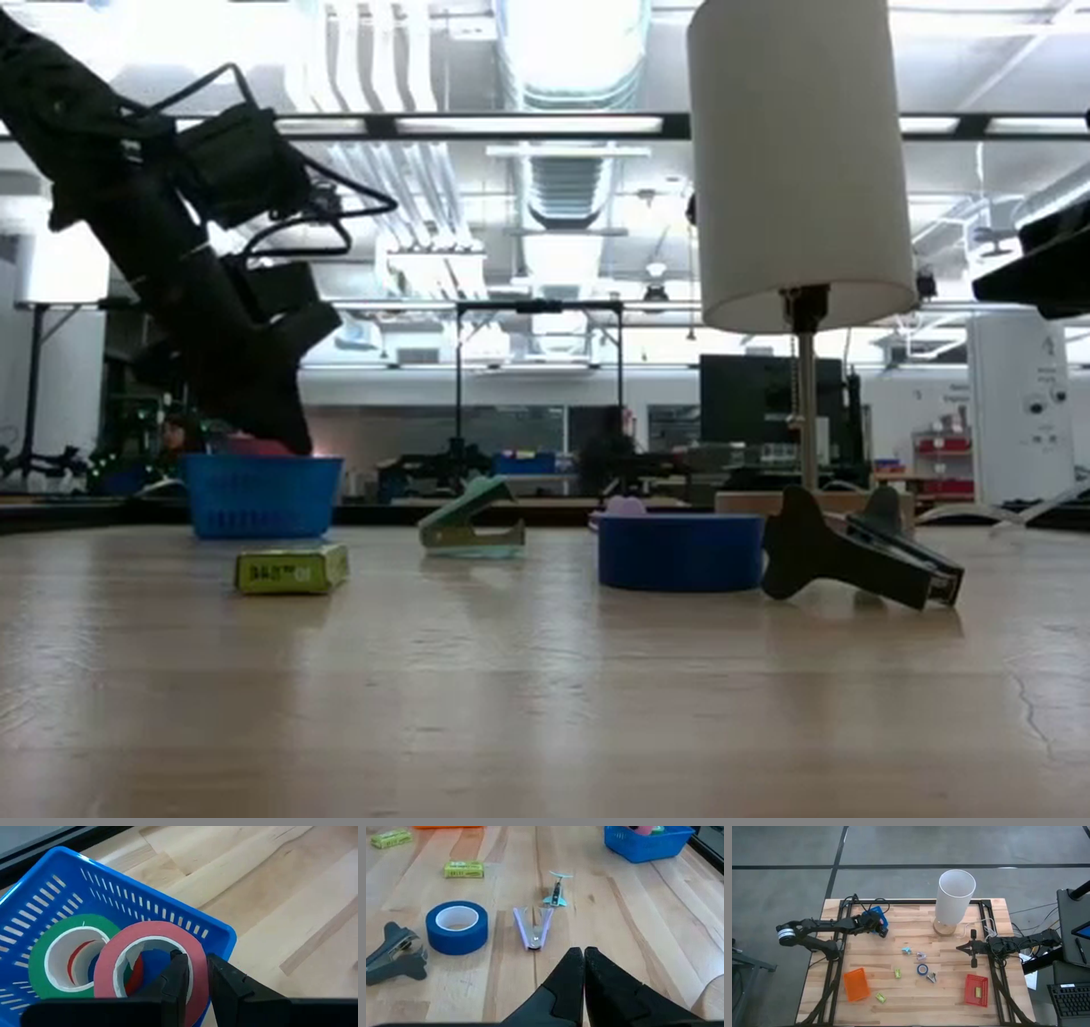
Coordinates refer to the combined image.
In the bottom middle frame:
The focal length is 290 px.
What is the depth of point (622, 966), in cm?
30.4
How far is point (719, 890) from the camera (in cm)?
48.0
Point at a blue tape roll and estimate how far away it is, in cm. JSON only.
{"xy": [457, 927], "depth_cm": 29.4}
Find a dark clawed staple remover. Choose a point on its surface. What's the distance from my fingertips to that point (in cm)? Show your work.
Where the fingertips would meet: at (588, 964), depth ≈ 10.9 cm
Dark clawed staple remover: at (392, 956), depth ≈ 24.5 cm
Forward = object depth - fingertip depth = 24.5 - 10.9 = 13.6 cm
Right of the fingertips ≈ -15.5 cm
Down from the fingertips ≈ 1.7 cm
Straight-line distance = √(forward² + right² + down²) = √(13.6² + (-15.5)² + 1.7²) = 20.7 cm
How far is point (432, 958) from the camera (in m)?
0.278
